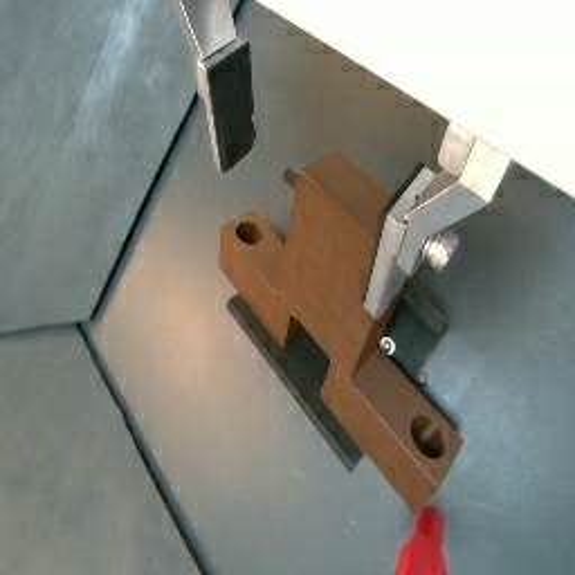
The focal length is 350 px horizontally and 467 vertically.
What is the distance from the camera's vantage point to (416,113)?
0.243 metres

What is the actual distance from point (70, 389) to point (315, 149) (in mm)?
290

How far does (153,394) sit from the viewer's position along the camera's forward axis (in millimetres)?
327

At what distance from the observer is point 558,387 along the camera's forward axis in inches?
7.68

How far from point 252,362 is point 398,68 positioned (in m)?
0.233

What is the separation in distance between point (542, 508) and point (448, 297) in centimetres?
10.1

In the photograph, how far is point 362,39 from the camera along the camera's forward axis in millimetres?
73

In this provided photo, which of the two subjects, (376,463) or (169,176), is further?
(169,176)

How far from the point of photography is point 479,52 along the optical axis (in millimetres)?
59

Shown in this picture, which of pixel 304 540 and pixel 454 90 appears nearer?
pixel 454 90

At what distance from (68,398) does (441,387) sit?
330 mm

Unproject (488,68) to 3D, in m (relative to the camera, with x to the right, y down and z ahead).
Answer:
(0.035, -0.028, 0.059)

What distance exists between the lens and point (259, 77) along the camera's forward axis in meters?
0.304

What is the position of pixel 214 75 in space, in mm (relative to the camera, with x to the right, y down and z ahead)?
(-26, -62, 136)

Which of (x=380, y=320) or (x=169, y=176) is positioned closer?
(x=380, y=320)

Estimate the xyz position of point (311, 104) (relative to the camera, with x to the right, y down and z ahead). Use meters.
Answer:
(0.024, -0.110, 0.280)

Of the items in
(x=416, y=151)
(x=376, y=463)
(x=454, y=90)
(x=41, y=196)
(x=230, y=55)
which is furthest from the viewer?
(x=41, y=196)

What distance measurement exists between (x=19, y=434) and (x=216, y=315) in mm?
200

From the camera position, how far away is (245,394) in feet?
0.931

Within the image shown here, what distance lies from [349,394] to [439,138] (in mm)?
143

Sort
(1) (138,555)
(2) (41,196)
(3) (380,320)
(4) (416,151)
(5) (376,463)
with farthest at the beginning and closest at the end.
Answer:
(2) (41,196) → (1) (138,555) → (4) (416,151) → (5) (376,463) → (3) (380,320)

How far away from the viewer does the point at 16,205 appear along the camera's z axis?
0.328 metres

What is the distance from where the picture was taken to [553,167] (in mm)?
59
